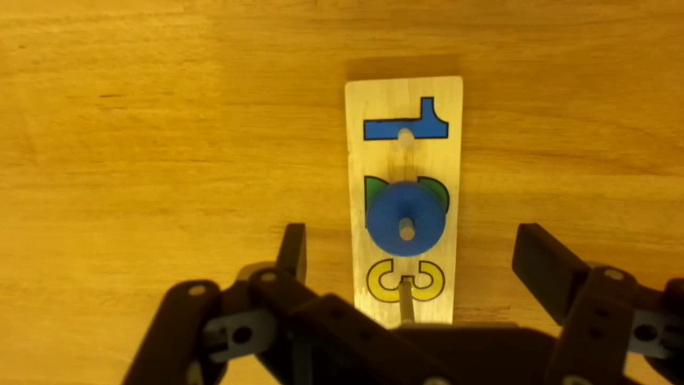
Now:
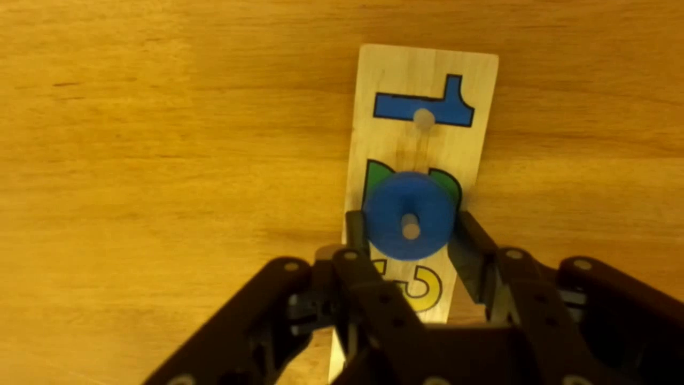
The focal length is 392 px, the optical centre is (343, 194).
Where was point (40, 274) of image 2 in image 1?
[78, 260]
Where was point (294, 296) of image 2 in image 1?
on the gripper
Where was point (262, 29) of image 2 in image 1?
[285, 55]
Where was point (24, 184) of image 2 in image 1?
[68, 181]
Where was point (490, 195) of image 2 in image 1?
[477, 203]
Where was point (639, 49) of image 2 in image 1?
[606, 83]
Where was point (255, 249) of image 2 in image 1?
[271, 244]
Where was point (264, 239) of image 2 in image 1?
[279, 235]
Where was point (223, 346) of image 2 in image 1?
on the gripper
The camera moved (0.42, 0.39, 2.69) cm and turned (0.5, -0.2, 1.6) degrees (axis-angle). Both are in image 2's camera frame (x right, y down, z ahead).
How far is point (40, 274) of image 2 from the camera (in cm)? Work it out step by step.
Same point in image 1: (78, 260)
Lens distortion: small
Without the rotation = (78, 260) rotated by (-0.5, 0.2, -1.6) degrees = (82, 271)
Disparity in x = 82 - 40 = 42 px
Pixels from centre = 82 - 343 = -261 px
Depth = (focal length × move right - pixels from centre × move ahead) / disparity = (392 × 0.42 - (-261) × 2.69) / 42 = (164.64 - (-702.09)) / 42 = 866.73 / 42 = 20.6 cm
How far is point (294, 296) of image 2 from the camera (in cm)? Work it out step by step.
Same point in image 1: it moves with the camera, so can't triangulate
Depth by eye ≈ 10.8 cm
